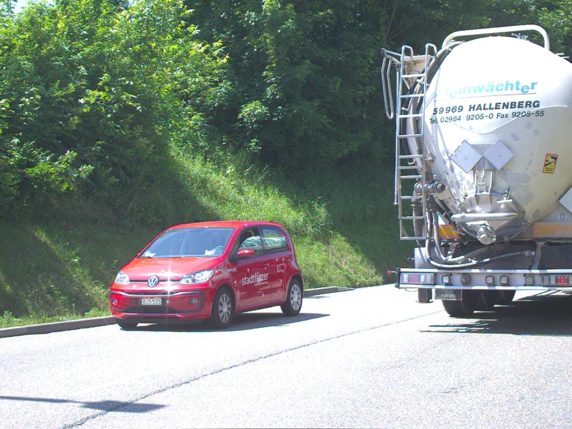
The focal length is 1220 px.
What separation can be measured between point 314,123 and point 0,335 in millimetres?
16398

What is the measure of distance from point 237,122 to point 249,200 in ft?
15.3

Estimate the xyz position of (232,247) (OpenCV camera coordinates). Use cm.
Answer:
(-82, 50, 1876)

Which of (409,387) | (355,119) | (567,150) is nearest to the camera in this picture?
(409,387)

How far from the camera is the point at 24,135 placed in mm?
21578

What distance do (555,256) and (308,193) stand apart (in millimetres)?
16948

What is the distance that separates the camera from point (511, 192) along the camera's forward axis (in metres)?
14.9

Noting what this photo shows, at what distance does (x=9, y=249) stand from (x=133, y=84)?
5.55 metres

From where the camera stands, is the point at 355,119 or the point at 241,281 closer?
the point at 241,281

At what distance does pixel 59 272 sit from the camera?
19.7m

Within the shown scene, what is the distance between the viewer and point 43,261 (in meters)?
19.6

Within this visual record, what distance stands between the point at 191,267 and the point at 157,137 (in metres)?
8.23

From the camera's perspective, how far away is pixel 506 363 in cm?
1283

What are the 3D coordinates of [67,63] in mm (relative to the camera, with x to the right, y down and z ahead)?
(-4102, -2816, 22922)

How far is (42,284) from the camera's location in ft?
61.7

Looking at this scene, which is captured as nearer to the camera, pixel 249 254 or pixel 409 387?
pixel 409 387

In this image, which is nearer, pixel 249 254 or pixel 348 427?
pixel 348 427

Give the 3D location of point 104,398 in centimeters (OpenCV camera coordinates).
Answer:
(-158, 159, 1067)

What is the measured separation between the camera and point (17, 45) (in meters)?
22.7

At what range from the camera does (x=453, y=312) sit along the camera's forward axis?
688 inches

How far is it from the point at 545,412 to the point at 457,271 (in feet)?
18.5

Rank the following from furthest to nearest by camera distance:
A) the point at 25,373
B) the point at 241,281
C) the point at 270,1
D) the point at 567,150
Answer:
the point at 270,1, the point at 241,281, the point at 567,150, the point at 25,373

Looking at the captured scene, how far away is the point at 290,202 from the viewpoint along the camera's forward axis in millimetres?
29936
